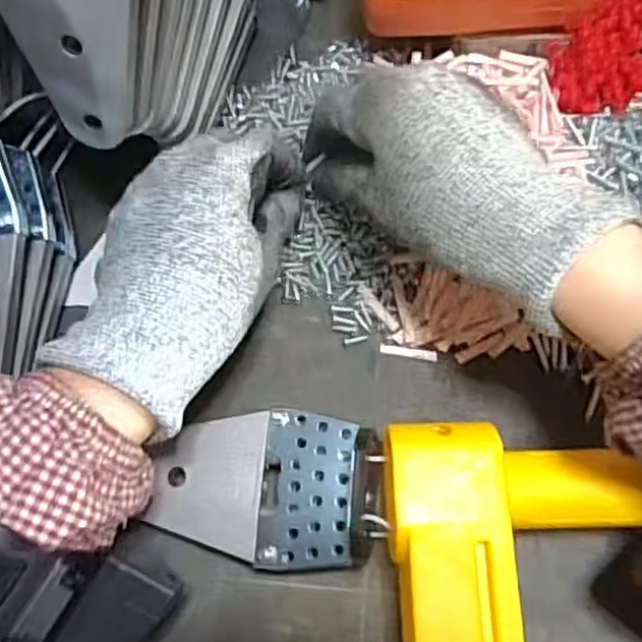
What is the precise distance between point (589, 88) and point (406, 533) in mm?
249

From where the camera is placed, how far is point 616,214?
0.247 meters

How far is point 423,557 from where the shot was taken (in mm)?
273

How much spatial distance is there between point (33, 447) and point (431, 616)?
0.164 m

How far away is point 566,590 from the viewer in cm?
31.5

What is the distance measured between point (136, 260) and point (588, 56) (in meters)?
0.257

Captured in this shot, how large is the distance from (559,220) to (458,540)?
13.2cm

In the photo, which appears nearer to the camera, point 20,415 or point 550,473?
point 20,415

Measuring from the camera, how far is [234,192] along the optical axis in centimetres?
27.7

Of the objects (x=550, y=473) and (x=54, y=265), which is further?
(x=54, y=265)

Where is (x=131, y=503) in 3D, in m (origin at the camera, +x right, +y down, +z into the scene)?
(-0.074, 0.070, 0.261)

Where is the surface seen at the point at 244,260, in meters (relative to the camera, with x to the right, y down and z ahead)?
(-0.032, -0.025, 0.281)

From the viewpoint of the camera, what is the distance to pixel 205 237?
271mm

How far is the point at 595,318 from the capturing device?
9.67 inches

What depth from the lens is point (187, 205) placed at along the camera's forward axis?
27.3 cm

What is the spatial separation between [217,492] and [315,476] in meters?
0.047

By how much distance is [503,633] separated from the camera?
0.881 feet

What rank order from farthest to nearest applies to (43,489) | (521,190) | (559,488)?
(559,488)
(521,190)
(43,489)

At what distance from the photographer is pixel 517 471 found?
0.302 m

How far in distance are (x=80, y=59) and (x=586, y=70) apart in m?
0.254

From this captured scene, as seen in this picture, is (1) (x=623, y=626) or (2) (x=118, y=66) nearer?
(2) (x=118, y=66)

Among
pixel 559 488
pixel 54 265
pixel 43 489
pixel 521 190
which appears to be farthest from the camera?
pixel 54 265

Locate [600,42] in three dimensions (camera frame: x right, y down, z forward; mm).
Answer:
(146, -146, 354)
